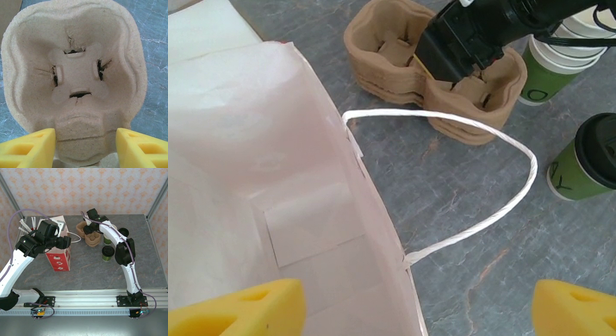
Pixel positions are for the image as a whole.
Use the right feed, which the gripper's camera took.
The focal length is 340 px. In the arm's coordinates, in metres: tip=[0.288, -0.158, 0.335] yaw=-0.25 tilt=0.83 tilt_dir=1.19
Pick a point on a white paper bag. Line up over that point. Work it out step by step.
White paper bag: at (237, 153)
Where the gripper would land: (382, 299)
Error right in the picture ≈ -0.124 m
Error up in the picture ≈ 0.109 m
Picture right, in the arm's axes = (cos(yaw), sin(yaw)) = (cos(-0.25), sin(-0.25)) = (0.969, -0.247)
Picture up, in the arm's axes = (-sin(yaw), cos(yaw)) = (0.247, 0.969)
Move = error right * picture right + error up * picture up = -0.124 * (0.969, -0.247) + 0.109 * (0.247, 0.969) = (-0.093, 0.136) m
New position = tip + move = (0.288, -0.158) + (-0.093, 0.136) = (0.195, -0.022) m
Distance to move = sqrt((-0.093)^2 + 0.136^2) = 0.165 m
Lined up to begin with (within 0.02 m)? 0.165 >= 0.02, so no
